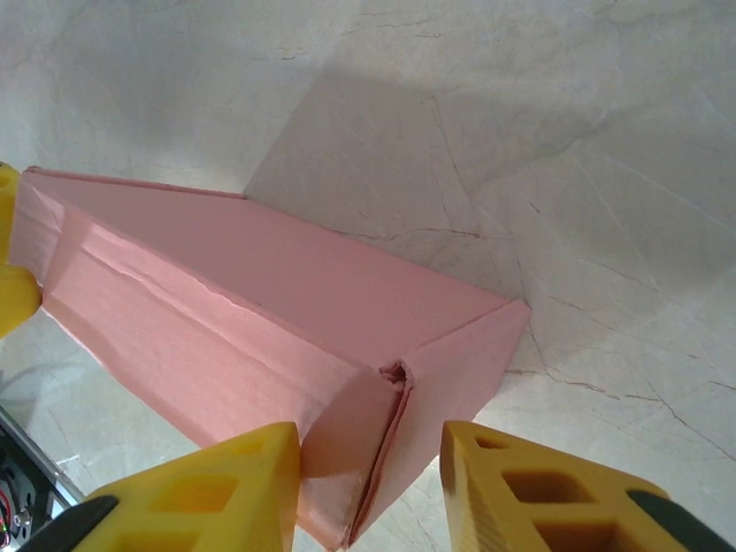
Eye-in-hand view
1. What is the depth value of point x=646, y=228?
145 millimetres
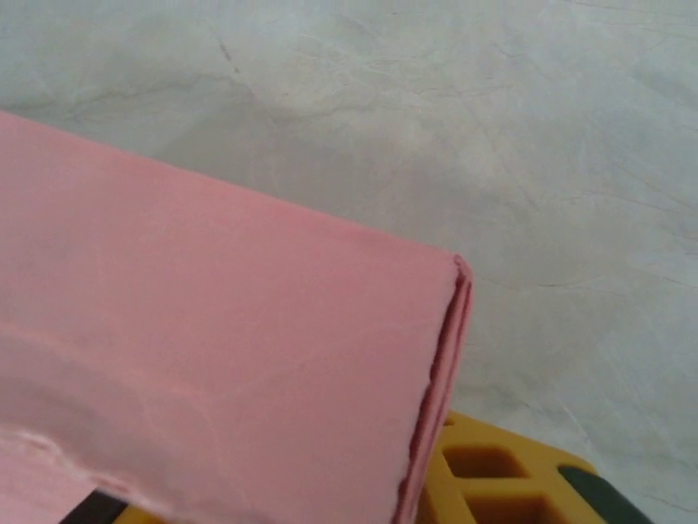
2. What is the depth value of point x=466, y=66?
186 millimetres
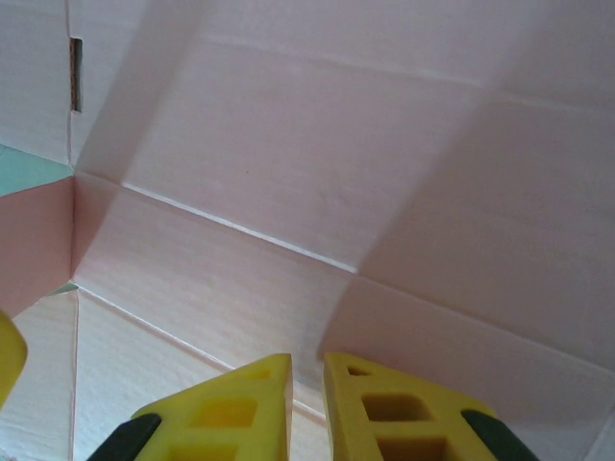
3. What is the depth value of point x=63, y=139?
115 millimetres
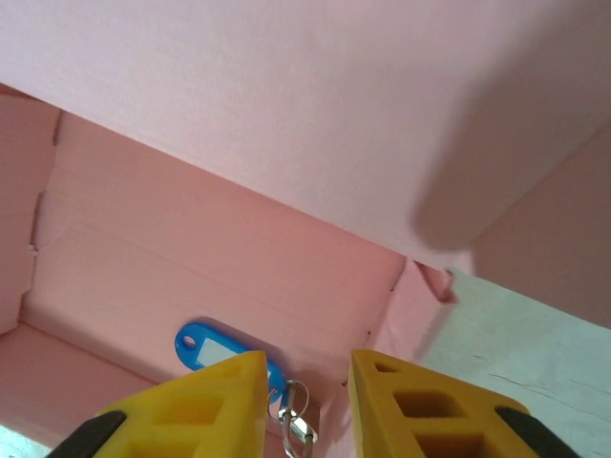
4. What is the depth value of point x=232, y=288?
149 millimetres
